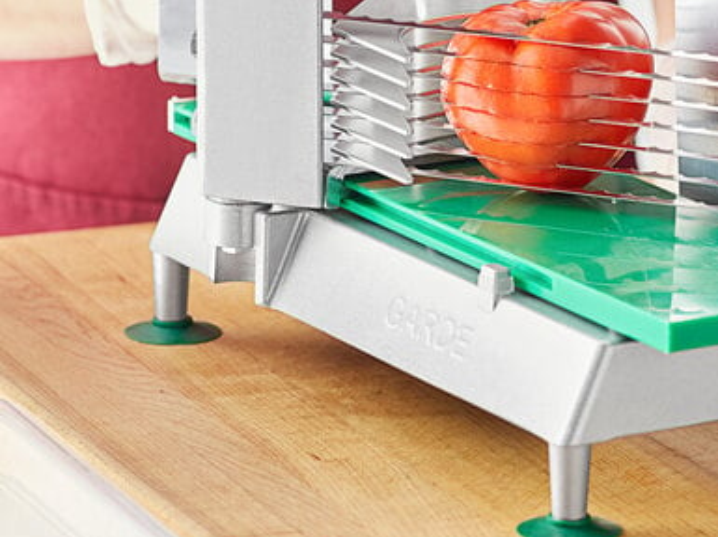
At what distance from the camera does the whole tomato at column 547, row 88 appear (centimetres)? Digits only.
127
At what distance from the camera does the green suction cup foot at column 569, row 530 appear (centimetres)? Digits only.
120
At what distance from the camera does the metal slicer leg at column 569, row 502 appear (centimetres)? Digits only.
120
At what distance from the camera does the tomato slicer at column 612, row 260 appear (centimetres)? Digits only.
122
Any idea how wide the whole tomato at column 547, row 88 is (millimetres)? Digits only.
83
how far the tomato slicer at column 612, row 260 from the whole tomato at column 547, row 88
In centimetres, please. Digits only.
8
